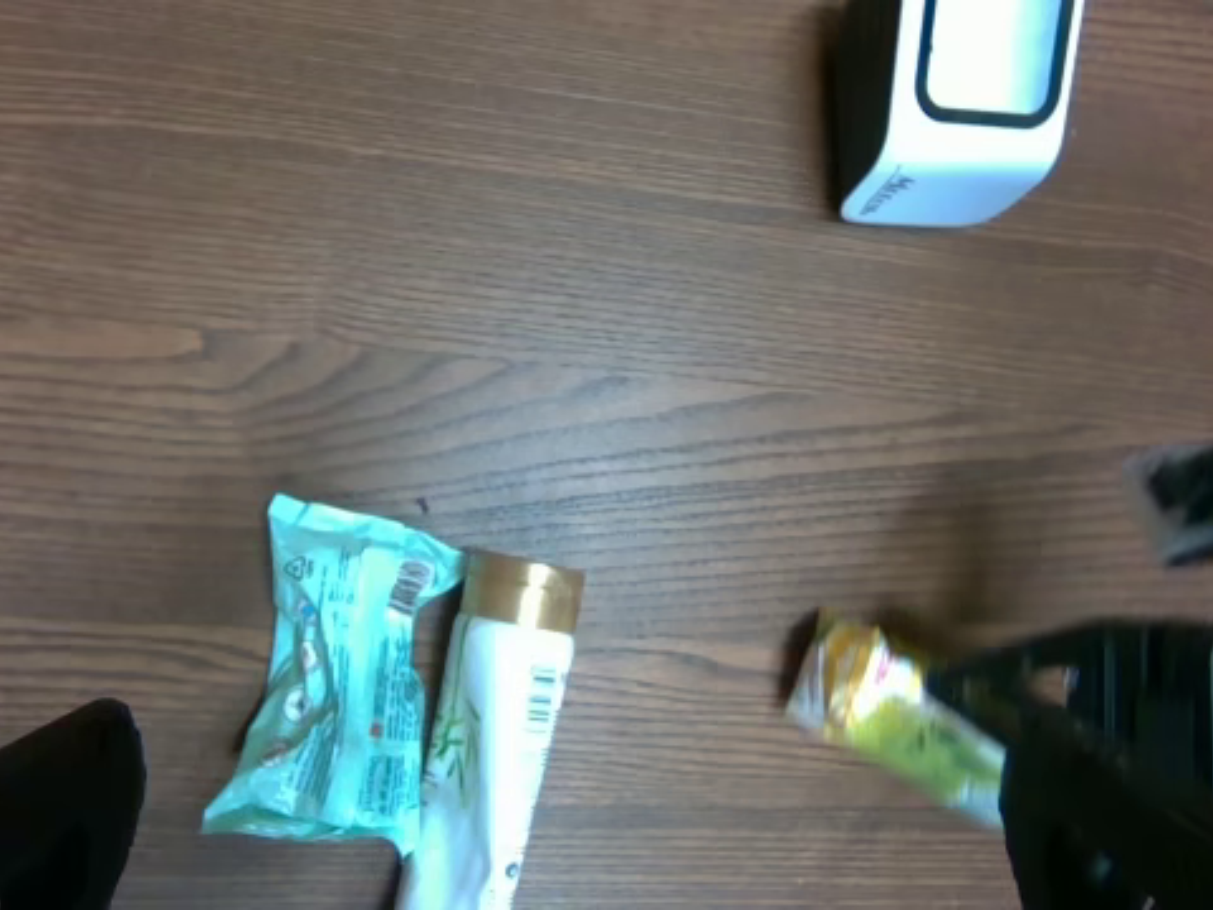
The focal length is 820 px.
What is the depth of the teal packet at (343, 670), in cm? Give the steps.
Real size ≈ 12.3 cm
Opposite edges: (308, 839), (375, 520)
Size in pixels = √((375 - 308)² + (839 - 520)²) = 326 px
Distance from the camera = focal length · real size / size in pixels = 820 · 12.3 / 326 = 30.9 cm
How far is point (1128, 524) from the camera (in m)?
0.42
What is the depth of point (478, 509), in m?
0.36
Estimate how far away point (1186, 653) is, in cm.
25.3
